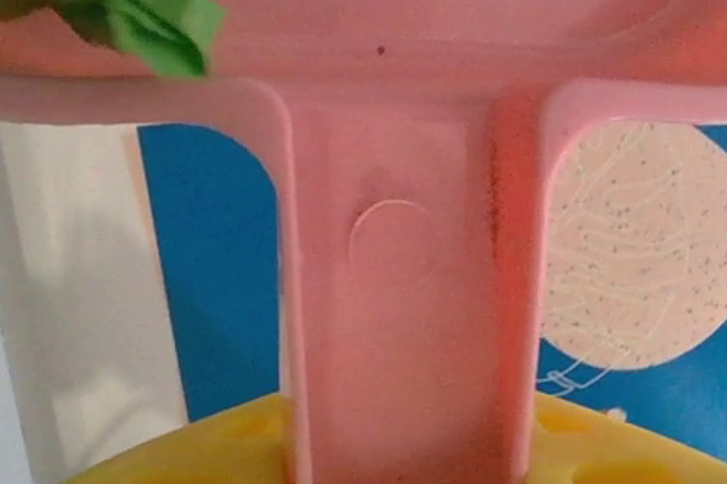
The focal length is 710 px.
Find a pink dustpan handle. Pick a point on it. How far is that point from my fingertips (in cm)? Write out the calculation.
Where the fingertips would meet: at (403, 426), depth: about 9.4 cm
Pink dustpan handle: at (413, 218), depth: about 7.0 cm
Forward = object depth - fingertip depth = 7.0 - 9.4 = -2.4 cm
Right of the fingertips: about 0.1 cm
Down from the fingertips: about -3.0 cm
Straight-line distance = sqrt(forward^2 + right^2 + down^2) = sqrt((-2.4)^2 + 0.1^2 + (-3.0)^2) = 3.8 cm
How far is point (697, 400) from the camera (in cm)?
63.8
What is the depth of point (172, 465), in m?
0.077
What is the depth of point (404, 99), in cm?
6.8
